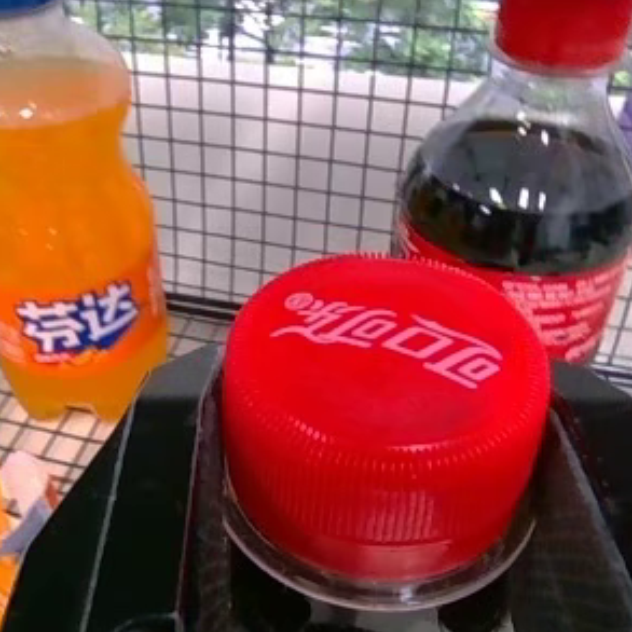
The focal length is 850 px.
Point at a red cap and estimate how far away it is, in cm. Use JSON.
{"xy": [387, 382], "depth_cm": 7.6}
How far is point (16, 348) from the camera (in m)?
0.326
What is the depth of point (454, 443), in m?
0.069
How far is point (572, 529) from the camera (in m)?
0.069
